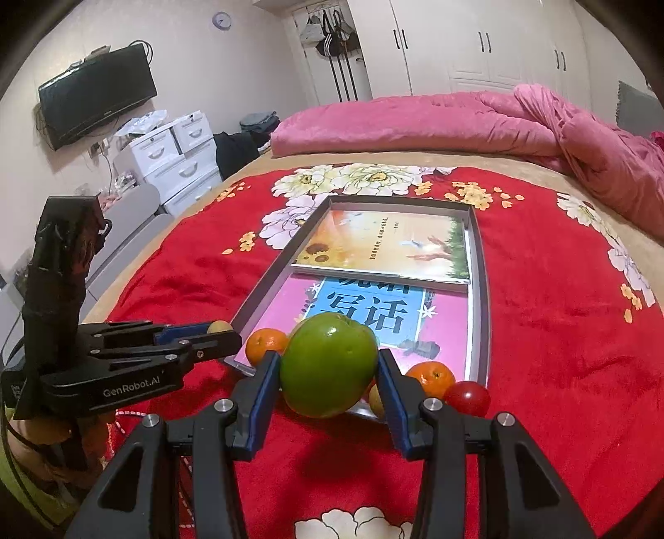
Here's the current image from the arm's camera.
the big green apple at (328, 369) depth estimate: 9.7 centimeters
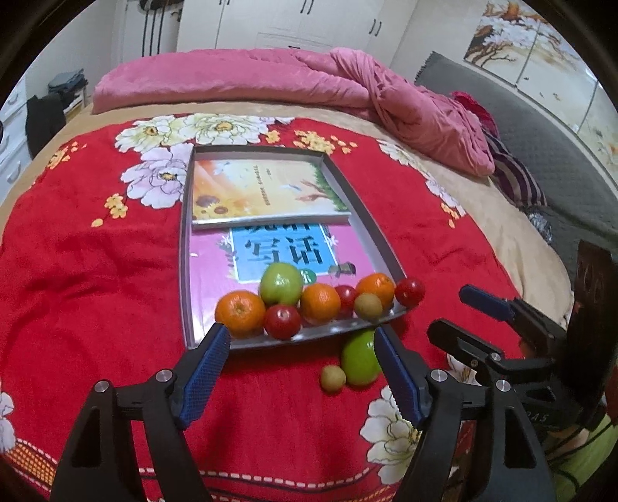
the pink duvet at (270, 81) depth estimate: 53.9 centimeters
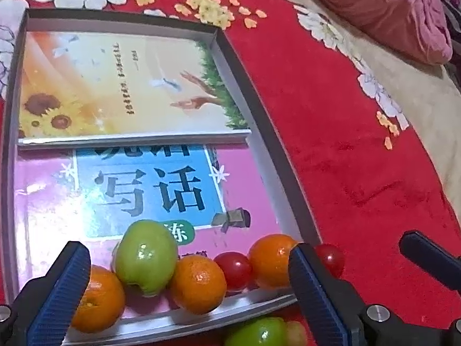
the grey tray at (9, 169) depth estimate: 20.0 centimeters
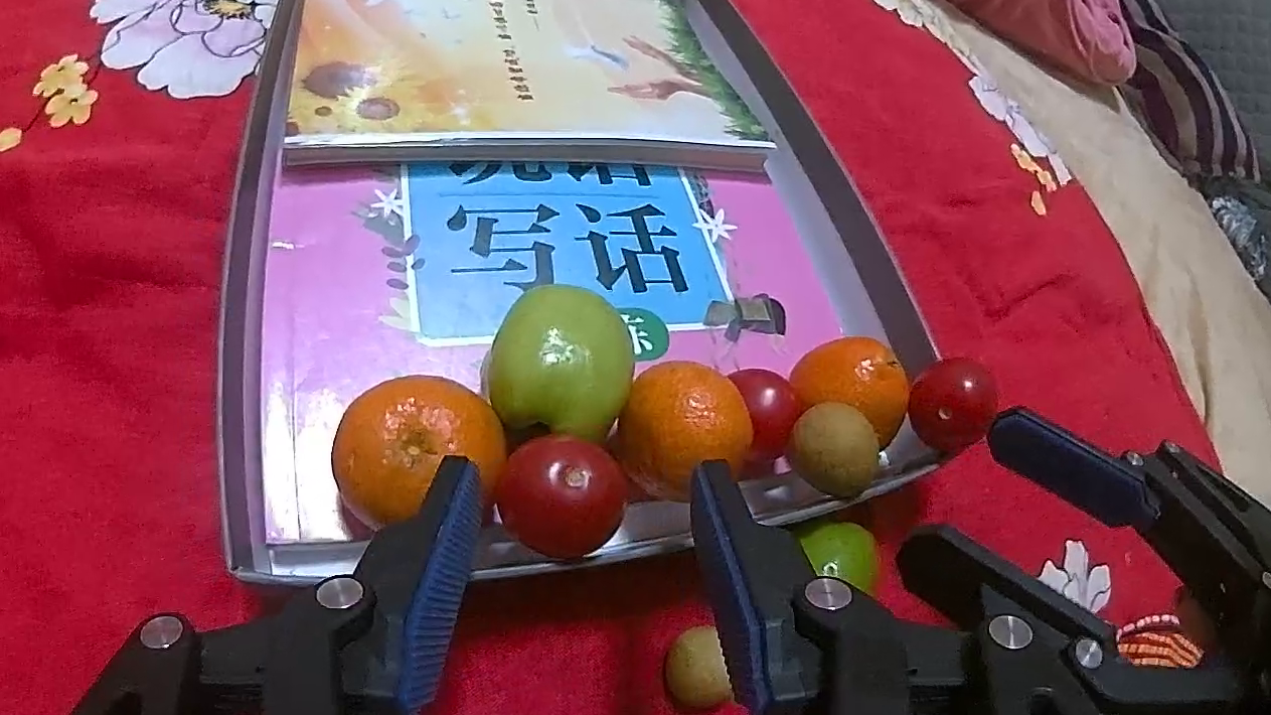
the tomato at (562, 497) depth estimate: 12.4 centimeters
